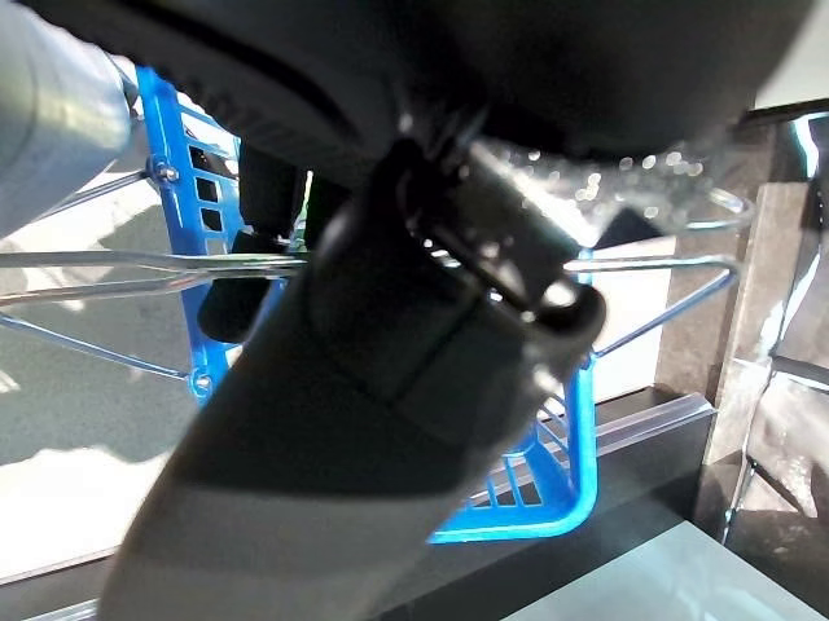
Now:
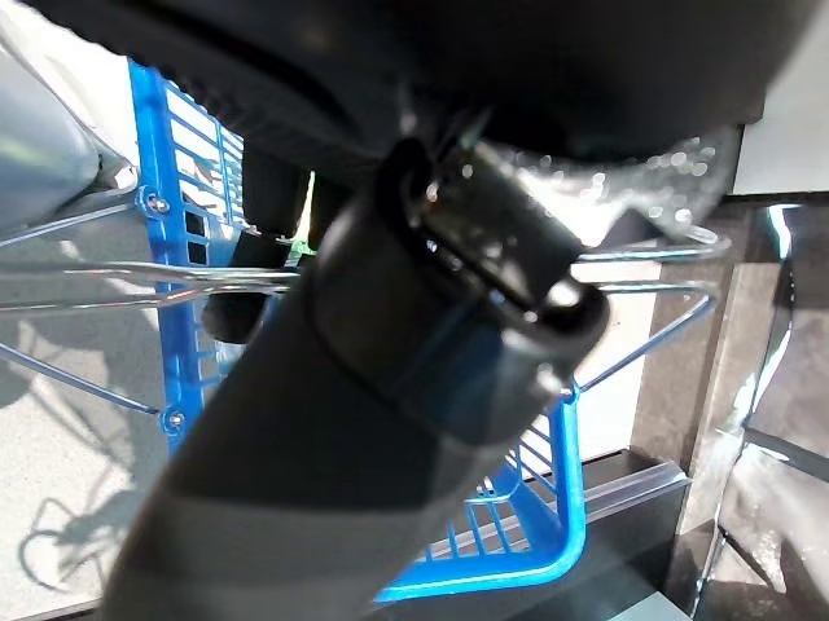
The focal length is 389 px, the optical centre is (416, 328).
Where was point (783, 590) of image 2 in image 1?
[814, 515]
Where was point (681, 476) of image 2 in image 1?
[707, 407]
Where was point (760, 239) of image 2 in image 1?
[786, 157]
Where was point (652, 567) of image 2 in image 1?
[678, 498]
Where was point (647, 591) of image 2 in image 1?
[674, 520]
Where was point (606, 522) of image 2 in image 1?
[629, 452]
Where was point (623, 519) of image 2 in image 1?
[648, 449]
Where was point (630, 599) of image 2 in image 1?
[657, 528]
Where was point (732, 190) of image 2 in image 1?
[754, 106]
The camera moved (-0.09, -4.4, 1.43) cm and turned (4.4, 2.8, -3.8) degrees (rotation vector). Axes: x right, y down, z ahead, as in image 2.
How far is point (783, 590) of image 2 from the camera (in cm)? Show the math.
Same point in image 1: (814, 515)
Lens distortion: too large to triangulate
Estimated depth ≈ 84.5 cm
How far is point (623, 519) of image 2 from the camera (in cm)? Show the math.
Same point in image 1: (648, 449)
Lens distortion: small
With the camera's turn undone = (648, 449) rotated by (-4.4, -2.8, 3.8) degrees = (620, 493)
Parallax in y = 493 − 519 = -26 px
Pixels from centre = 493 − 328 = 165 px
Depth = (focal length × move down − pixels from centre × move ahead) ÷ parallax = (389 × (-4.4) − 165 × 1.43) ÷ (-26) = (-1711.6 − 235.95) ÷ (-26) = -1947.55 ÷ (-26) = 74.9 cm
